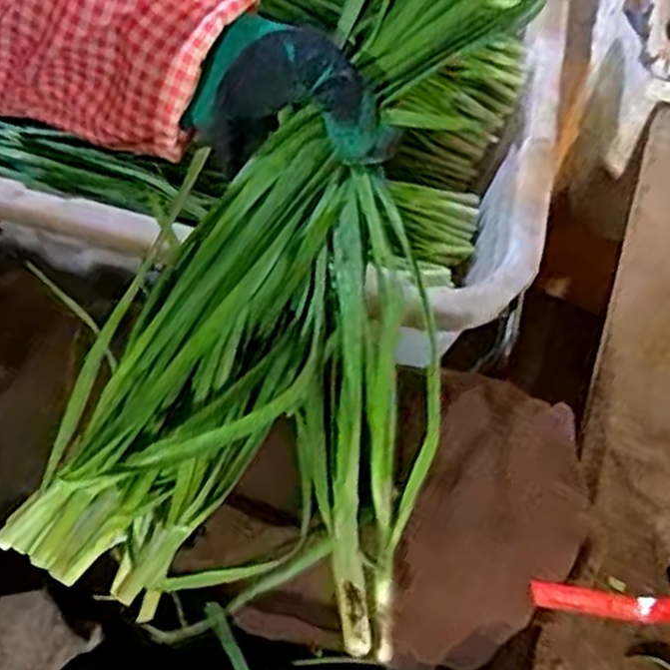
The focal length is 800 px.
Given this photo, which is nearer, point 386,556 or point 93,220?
point 386,556

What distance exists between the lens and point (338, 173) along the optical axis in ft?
1.298

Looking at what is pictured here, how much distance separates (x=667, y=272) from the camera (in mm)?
568

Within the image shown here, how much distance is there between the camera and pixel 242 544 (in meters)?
0.373

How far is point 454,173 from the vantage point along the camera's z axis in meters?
0.759

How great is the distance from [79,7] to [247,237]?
0.137 meters

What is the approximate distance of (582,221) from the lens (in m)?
0.866

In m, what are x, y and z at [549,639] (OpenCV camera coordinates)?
(0.110, 0.157, 0.430)

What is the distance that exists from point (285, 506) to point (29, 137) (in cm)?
41.5

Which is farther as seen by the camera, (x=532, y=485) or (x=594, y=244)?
(x=594, y=244)

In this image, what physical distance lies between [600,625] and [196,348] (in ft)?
0.847

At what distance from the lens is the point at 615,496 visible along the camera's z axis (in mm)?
479

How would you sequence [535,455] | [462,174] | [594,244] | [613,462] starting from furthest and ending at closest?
[594,244] → [462,174] → [613,462] → [535,455]

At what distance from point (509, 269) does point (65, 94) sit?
0.315 metres

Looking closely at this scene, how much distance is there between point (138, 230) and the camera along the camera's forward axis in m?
0.531

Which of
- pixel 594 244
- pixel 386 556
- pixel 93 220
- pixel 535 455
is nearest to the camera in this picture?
pixel 386 556

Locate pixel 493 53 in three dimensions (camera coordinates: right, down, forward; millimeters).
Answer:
(134, -239, 682)

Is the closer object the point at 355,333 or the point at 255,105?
the point at 355,333

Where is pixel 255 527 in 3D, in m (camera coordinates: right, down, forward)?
(-0.037, 0.089, 0.374)

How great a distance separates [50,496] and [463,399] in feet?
0.621

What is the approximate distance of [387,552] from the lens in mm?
343

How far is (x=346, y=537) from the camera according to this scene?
1.083 ft

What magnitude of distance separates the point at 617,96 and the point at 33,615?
63.0 cm
